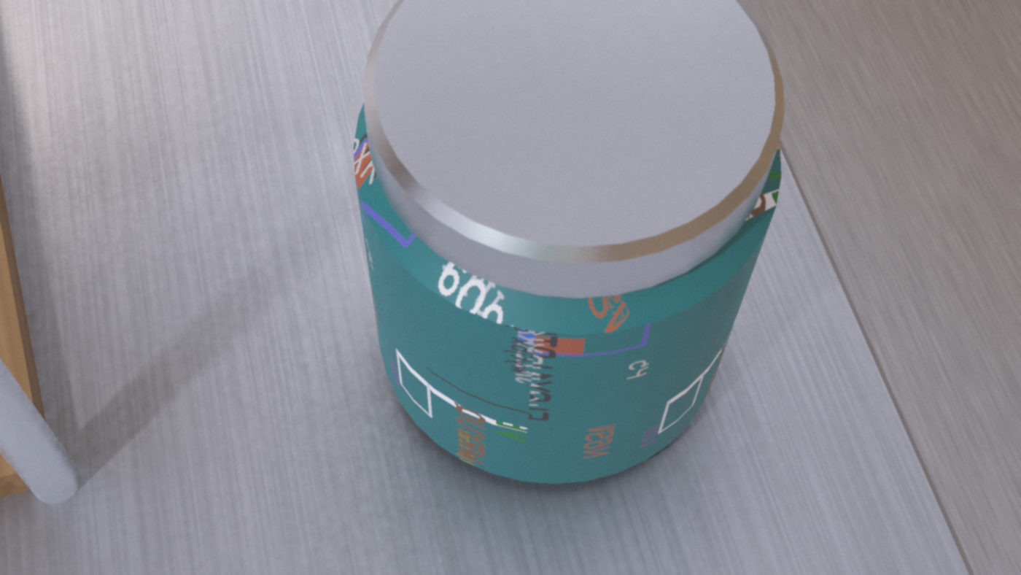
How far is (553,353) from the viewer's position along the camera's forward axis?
22.3 centimetres

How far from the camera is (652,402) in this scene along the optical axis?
0.250 meters

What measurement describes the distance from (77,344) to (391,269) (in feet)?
0.345

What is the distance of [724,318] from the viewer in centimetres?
24.0

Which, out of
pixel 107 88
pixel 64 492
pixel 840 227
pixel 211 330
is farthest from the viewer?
pixel 840 227

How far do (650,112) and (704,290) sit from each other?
0.105 feet

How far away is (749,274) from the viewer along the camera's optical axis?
0.237 metres

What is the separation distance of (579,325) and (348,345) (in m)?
0.096

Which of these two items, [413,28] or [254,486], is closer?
[413,28]

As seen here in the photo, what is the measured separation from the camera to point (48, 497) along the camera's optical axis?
27.4 cm

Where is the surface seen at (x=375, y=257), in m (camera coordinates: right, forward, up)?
(-0.025, 0.237, 0.006)

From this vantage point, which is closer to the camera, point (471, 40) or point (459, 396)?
point (471, 40)

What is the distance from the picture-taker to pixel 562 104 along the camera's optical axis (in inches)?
8.50

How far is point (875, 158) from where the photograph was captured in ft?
4.717

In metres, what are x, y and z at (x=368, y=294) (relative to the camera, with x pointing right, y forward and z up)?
(-0.034, 0.305, -0.002)

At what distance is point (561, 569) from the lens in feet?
0.892

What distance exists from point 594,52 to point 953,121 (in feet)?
4.426
